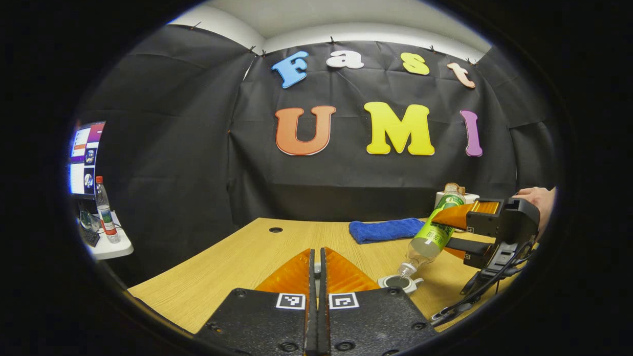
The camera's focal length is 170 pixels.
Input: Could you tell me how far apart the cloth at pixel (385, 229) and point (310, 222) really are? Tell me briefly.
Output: 33.0 centimeters or so.
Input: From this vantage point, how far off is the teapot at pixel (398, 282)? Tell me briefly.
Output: About 17.9 centimeters from the camera.
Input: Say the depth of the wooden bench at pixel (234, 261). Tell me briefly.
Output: Maybe 31.7 centimeters.
